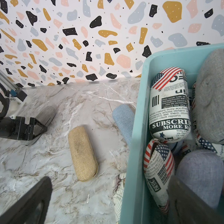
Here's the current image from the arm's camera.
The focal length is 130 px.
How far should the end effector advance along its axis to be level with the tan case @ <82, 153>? Around 193 mm.
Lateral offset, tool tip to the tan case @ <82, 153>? Left: 75 mm.
